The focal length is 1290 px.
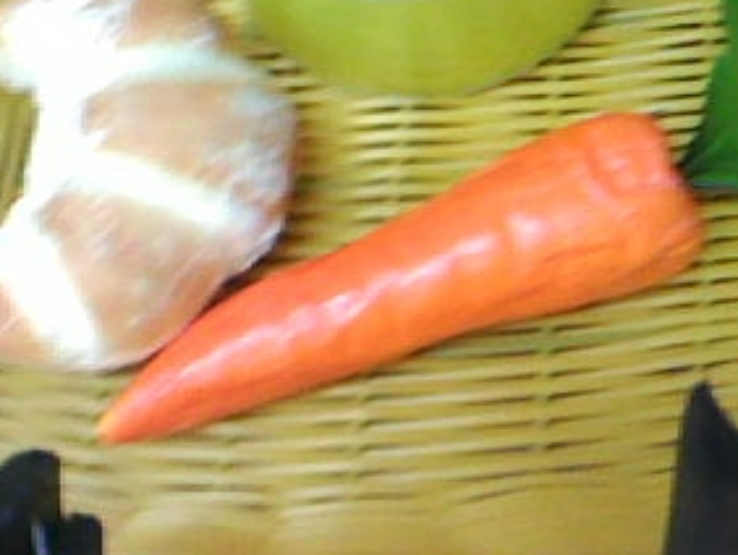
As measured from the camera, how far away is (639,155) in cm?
28.4

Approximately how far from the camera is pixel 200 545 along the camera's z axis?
257mm

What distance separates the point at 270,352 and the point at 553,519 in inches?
2.71

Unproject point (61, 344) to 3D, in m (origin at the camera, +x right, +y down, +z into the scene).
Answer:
(-0.066, 0.014, 0.277)

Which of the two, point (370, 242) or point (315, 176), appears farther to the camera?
point (315, 176)

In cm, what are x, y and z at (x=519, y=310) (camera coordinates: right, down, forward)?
(3.4, 0.7, 29.0)

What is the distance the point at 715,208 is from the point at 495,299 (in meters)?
0.07

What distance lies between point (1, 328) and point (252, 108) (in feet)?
0.24

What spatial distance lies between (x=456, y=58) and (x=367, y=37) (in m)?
0.02

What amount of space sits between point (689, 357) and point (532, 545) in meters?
0.07

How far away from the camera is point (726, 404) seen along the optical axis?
0.30 meters

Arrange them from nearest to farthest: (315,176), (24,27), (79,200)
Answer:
(79,200) → (24,27) → (315,176)

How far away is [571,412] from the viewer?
30.2 cm

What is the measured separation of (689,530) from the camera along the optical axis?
11.1cm

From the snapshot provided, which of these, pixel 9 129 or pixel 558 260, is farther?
pixel 9 129

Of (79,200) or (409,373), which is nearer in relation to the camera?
(79,200)

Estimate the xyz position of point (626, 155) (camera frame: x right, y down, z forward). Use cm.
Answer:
(5.7, -2.7, 28.3)

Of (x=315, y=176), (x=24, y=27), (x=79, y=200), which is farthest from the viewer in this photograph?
(x=315, y=176)

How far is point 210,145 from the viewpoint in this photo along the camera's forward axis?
11.08 inches

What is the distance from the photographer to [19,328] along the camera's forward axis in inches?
10.86

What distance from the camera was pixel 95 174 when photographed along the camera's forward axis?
0.918ft

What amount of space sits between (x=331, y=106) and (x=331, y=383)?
0.249 ft

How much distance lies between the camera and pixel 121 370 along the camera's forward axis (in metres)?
0.30
